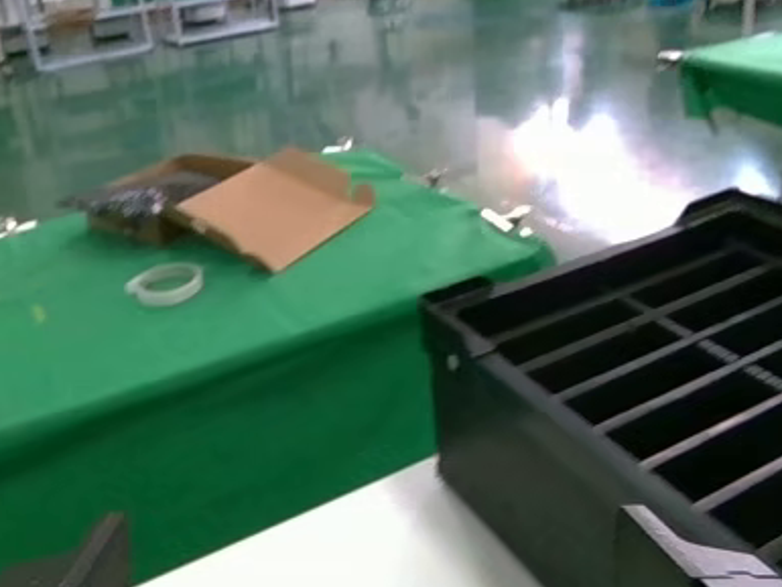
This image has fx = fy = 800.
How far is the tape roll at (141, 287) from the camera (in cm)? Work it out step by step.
Actual size ≈ 10.2 cm
Edges: (126, 284), (202, 284)
Size in the image = 202 - 126 = 76 px
Depth = focal length × actual size / size in the image = 800 × 10.2 / 76 = 107.4 cm
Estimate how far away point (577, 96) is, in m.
3.991
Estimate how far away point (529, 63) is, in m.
4.691
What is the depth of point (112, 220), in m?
1.201
